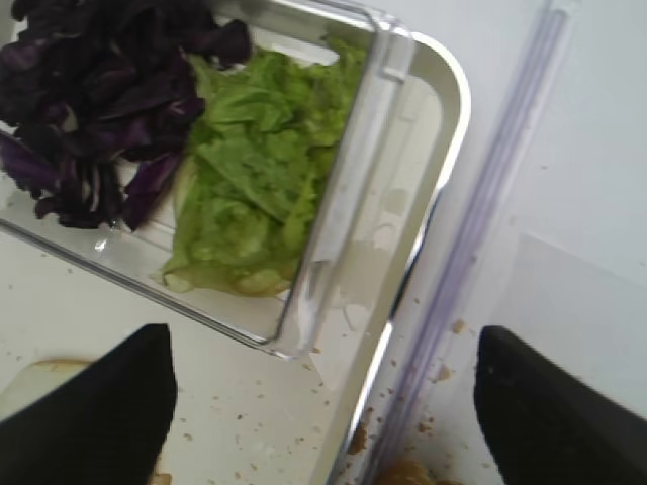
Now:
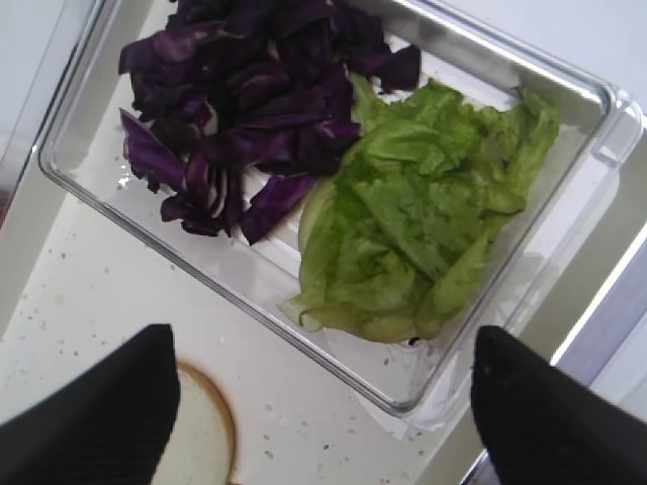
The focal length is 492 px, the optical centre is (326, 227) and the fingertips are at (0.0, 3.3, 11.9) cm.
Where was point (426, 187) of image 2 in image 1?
[264, 140]
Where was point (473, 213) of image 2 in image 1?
[301, 152]
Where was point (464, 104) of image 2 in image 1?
[291, 64]
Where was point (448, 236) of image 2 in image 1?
[291, 181]
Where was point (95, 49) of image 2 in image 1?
out of view
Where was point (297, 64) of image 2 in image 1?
[140, 55]
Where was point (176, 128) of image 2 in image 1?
[39, 132]
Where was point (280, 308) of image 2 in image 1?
[151, 277]
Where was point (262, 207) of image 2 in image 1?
[135, 193]
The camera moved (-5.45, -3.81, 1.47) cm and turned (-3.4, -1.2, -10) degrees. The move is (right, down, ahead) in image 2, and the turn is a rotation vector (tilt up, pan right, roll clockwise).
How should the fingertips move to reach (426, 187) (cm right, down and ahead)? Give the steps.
Match in image 1: (264, 140)
Lens distortion: small
Without the rotation = (264, 140) rotated by (3.4, 1.2, 10) degrees = (292, 101)
Disparity in x = 292 - 426 = -134 px
Pixels from centre = 292 - 326 = -34 px
Depth = (focal length · move right - pixels from centre · move ahead) / disparity = (492 · (-5.45) - (-34) · 1.47) / (-134) = (-2681.4 - (-49.98)) / (-134) = -2631.42 / (-134) = 19.6 cm
Right of the camera = (x - centre x) · depth / focal length = (426 - 326) · 19.6 / 492 = 4.0 cm
Down from the camera = (y - centre y) · depth / focal length = (187 - 227) · 19.6 / 492 = -1.6 cm
From the fingertips = (right, down, depth) - fingertips = (4.0, -1.6, 19.6) - (0.0, 3.3, 11.9) = (4.0, -4.9, 7.7) cm
Between the fingers? no
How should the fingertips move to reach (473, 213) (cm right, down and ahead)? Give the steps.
Match in image 1: (301, 152)
Lens distortion: small
Without the rotation = (301, 152) rotated by (3.4, 1.2, 10) degrees = (327, 120)
Disparity in x = 327 - 473 = -146 px
Pixels from centre = 327 - 326 = 1 px
Depth = (focal length · move right - pixels from centre · move ahead) / disparity = (492 · (-5.45) - 1 · 1.47) / (-146) = (-2681.4 - 1.47) / (-146) = -2682.87 / (-146) = 18.4 cm
Right of the camera = (x - centre x) · depth / focal length = (473 - 326) · 18.4 / 492 = 5.5 cm
Down from the camera = (y - centre y) · depth / focal length = (213 - 227) · 18.4 / 492 = -0.5 cm
From the fingertips = (right, down, depth) - fingertips = (5.5, -0.5, 18.4) - (0.0, 3.3, 11.9) = (5.5, -3.8, 6.5) cm
Between the fingers? no
